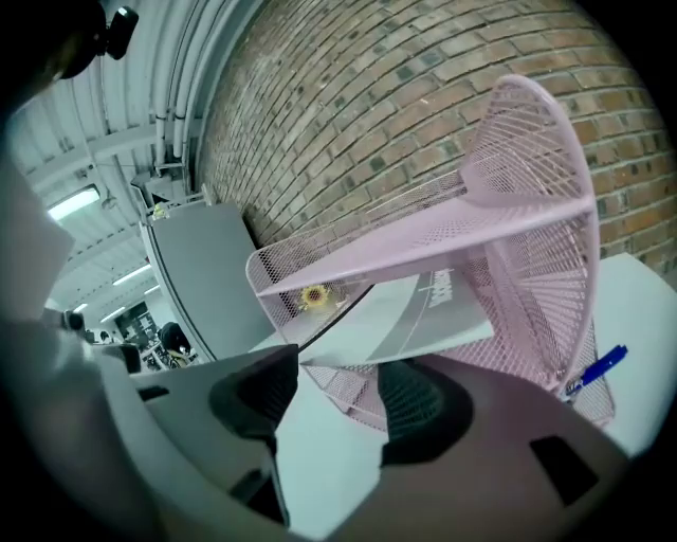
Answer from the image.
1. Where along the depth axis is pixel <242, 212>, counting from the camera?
It's about 0.944 m away.
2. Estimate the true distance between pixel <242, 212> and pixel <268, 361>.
Straight line: 1.145 m.
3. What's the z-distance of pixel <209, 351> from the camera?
It's about 0.585 m away.
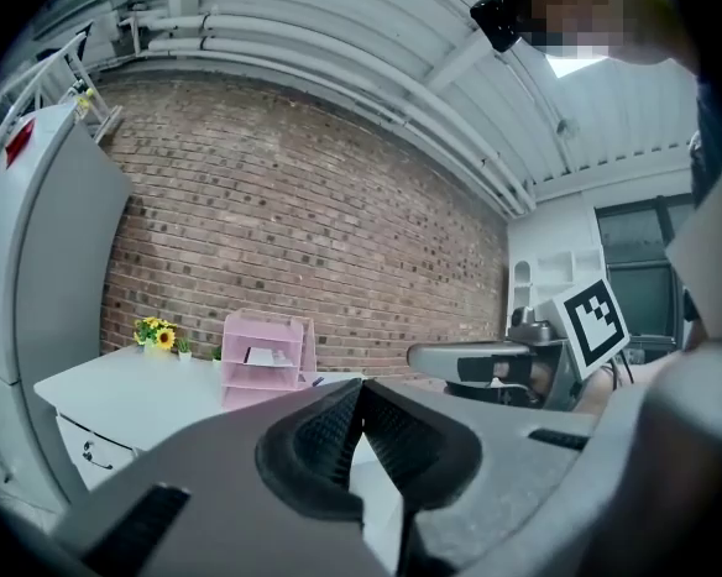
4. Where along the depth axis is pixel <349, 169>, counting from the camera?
It's about 1.050 m away.
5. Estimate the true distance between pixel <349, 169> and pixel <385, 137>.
Straight line: 0.510 m.
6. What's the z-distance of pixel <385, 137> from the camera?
It's about 1.198 m away.
